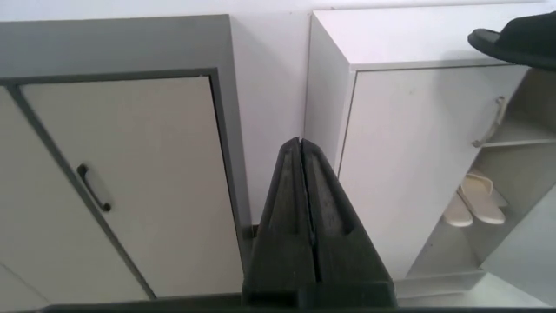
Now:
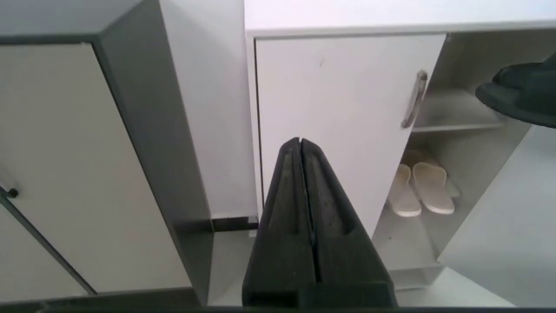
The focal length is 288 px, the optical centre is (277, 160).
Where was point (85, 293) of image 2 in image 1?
[146, 297]
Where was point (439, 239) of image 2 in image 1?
[481, 247]
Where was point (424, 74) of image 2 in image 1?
[502, 99]
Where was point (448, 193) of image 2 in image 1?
[496, 203]
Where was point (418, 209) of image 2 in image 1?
[469, 219]
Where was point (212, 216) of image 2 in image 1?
[253, 222]
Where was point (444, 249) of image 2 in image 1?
[488, 256]
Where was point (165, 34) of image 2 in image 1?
[234, 54]
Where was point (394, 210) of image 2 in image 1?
[446, 220]
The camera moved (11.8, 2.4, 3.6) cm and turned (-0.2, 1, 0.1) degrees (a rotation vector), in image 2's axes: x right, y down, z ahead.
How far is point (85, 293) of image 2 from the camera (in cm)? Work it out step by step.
Same point in image 1: (146, 297)
Lens distortion: small
Corrected for the turn = (146, 297) rotated by (0.2, -1, -0.1) degrees = (140, 297)
Shift in x = 140 - 85 = 55 px
Pixels from centre = 140 - 277 = -137 px
Depth = (focal length * move right - pixels from centre * move ahead) / shift = (288 * 11.8 - (-137) * 3.6) / 55 = (3398.4 - (-493.2)) / 55 = 3891.6 / 55 = 70.8 cm
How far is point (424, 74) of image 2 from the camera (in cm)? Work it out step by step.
Same point in image 1: (502, 99)
Lens distortion: small
Corrected for the turn = (502, 99) rotated by (0.2, -1, -0.1) degrees = (494, 98)
Shift in x = 494 - 424 = 70 px
Pixels from centre = 494 - 277 = 217 px
Depth = (focal length * move right - pixels from centre * move ahead) / shift = (288 * 11.8 - 217 * 3.6) / 70 = (3398.4 - 781.2) / 70 = 2617.2 / 70 = 37.4 cm
